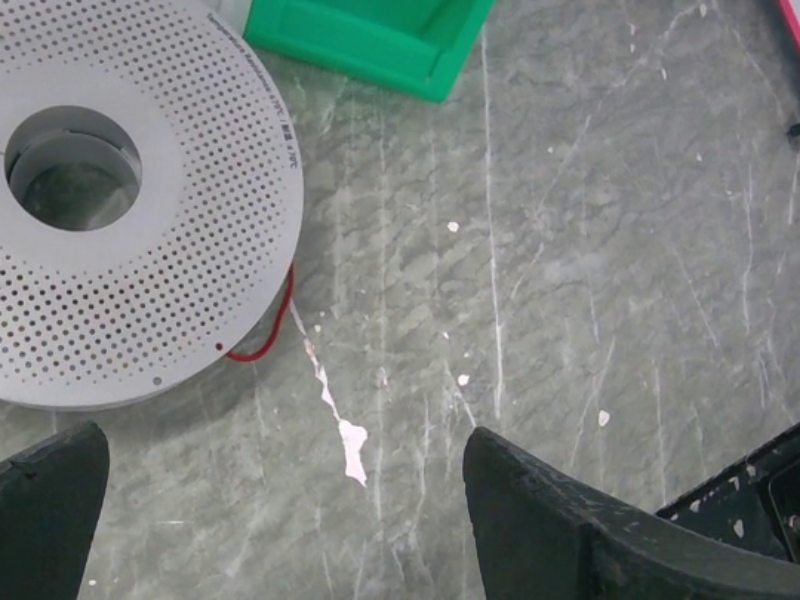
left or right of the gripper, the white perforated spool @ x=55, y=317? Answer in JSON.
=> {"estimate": "left"}
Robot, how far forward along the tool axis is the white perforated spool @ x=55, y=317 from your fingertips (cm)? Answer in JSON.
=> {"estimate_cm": 9.3}
